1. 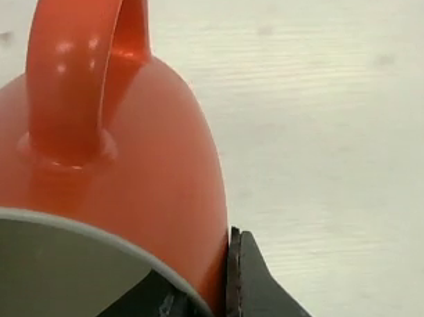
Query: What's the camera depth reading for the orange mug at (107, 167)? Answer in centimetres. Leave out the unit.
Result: 11.5
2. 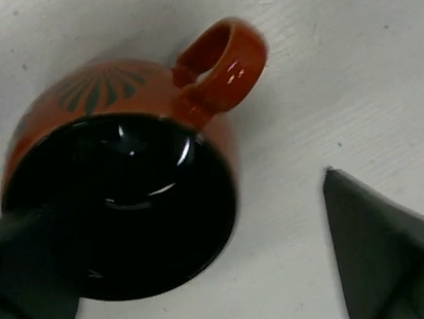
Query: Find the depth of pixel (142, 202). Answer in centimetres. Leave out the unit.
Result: 14.7
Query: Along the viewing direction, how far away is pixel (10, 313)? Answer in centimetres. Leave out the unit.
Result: 9.2
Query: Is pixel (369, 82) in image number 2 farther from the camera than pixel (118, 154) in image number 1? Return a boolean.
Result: true
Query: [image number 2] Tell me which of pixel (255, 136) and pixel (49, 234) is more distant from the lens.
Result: pixel (255, 136)
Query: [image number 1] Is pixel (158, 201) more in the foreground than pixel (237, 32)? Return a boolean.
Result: true
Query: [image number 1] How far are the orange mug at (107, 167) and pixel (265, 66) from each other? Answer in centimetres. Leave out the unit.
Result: 19.7
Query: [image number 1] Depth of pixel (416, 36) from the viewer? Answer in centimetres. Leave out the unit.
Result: 31.2
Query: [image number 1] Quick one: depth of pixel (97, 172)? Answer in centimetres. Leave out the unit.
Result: 11.3
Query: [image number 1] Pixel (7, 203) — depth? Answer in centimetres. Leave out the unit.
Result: 10.2
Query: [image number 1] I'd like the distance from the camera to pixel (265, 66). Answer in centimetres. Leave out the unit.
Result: 29.7
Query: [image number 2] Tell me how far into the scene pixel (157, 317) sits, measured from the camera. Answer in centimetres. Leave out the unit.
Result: 23.1
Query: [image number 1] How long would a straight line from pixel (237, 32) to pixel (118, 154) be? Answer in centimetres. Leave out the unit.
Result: 18.9
